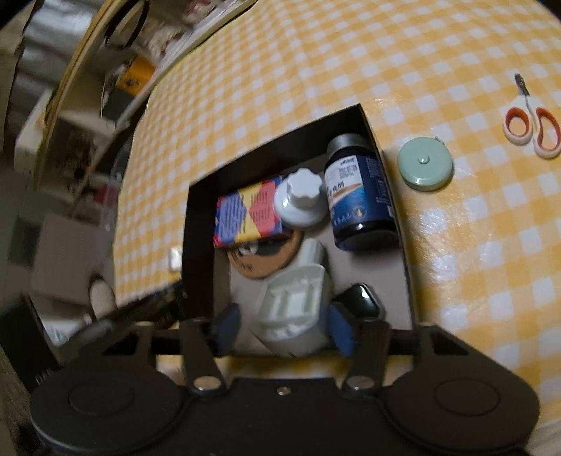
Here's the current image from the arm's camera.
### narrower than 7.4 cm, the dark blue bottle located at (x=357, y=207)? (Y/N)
Y

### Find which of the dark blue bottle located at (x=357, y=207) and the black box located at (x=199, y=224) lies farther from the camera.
the black box

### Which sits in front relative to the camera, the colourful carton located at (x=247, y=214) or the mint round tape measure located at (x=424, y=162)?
the mint round tape measure

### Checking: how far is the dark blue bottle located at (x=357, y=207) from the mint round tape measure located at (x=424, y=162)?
~0.082 m

